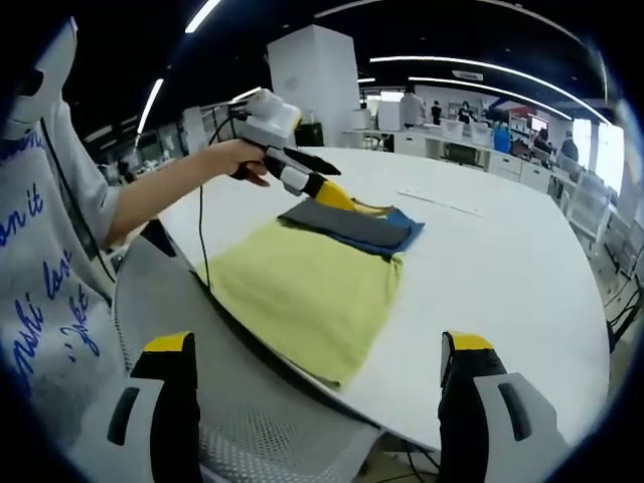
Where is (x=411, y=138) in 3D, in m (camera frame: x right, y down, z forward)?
(1.086, -1.211, 2.109)

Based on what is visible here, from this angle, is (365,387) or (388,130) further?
(388,130)

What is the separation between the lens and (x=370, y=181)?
734 millimetres

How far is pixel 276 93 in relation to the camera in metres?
2.866

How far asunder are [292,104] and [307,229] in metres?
3.204

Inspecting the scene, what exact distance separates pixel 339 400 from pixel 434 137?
254.8 cm

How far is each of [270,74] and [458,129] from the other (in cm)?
299.7

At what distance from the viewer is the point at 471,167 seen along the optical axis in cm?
248.9

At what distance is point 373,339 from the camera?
0.815ft

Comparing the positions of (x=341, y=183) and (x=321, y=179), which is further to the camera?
(x=341, y=183)

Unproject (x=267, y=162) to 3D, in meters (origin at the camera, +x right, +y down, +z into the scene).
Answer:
(-0.065, -0.102, 0.255)

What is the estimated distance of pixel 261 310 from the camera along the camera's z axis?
1.016ft

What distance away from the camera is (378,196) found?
622 millimetres

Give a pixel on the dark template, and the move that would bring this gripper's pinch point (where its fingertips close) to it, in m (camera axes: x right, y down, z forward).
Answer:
[348, 225], offset (0.058, -0.092, 0.353)

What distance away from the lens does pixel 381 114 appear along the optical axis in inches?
87.00

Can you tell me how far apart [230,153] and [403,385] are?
14.35 inches

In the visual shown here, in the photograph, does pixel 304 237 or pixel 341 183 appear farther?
pixel 341 183

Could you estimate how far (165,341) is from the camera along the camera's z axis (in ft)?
0.257
